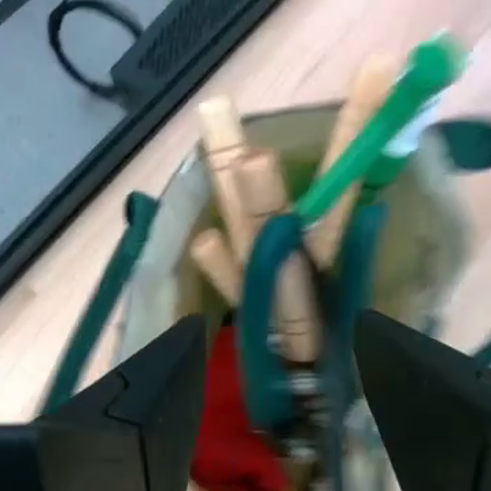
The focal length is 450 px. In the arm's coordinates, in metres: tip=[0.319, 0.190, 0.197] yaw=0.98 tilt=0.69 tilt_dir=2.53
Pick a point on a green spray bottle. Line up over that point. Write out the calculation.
Green spray bottle: at (390, 114)
Where the gripper would land: (262, 353)
Error right in the image ≈ 0.044 m
Error up in the image ≈ 0.075 m
Image right, in the arm's axes = (cos(yaw), sin(yaw)) = (cos(0.98), sin(0.98)) = (0.557, 0.830)
Image up, in the arm's axes = (-sin(yaw), cos(yaw)) = (-0.830, 0.557)
Move = error right · image right + error up · image up = 0.044 · (0.557, 0.830) + 0.075 · (-0.830, 0.557) = (-0.038, 0.078) m
Target = tip + move = (0.319, 0.190) + (-0.038, 0.078) = (0.281, 0.268) m
Length of the move = √((-0.038)² + 0.078²) = 0.087 m
Already lined up (within 0.02 m)? 0.087 ≥ 0.02, so no
